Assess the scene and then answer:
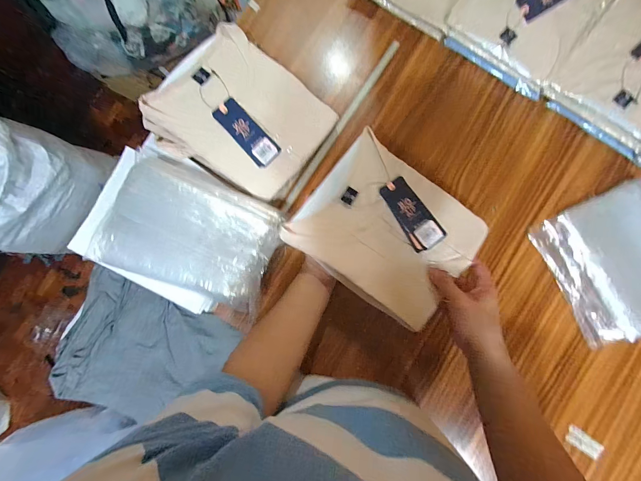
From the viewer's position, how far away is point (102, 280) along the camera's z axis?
744mm

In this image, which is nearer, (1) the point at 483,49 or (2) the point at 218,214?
(2) the point at 218,214

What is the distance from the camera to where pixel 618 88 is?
0.487 m

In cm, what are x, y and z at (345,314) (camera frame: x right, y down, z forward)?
(4.6, 13.8, 54.0)

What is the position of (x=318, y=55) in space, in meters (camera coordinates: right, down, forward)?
(-0.003, -0.361, 0.568)

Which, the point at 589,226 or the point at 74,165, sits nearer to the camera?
the point at 589,226

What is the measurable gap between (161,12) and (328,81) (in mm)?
860

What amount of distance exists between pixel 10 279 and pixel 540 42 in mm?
1986

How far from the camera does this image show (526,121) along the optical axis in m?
0.547

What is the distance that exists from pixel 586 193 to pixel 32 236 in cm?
158.1

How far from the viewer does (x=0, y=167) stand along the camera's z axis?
83.4cm

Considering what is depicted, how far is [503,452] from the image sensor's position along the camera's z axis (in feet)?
1.157

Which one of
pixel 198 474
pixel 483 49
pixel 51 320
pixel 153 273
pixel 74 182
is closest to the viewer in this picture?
pixel 198 474

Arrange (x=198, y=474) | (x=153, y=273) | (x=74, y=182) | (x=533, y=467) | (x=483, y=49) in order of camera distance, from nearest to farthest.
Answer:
(x=198, y=474) < (x=533, y=467) < (x=153, y=273) < (x=483, y=49) < (x=74, y=182)

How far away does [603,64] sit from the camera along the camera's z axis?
486 millimetres

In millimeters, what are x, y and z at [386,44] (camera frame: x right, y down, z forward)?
(129, -380, 564)

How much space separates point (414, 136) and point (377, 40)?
0.204 m

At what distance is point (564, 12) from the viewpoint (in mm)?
474

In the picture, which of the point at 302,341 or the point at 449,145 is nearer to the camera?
the point at 302,341

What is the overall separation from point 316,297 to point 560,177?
0.501 m

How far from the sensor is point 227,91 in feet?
1.589

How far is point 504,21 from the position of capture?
1.625 ft

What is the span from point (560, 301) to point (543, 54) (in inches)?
16.81
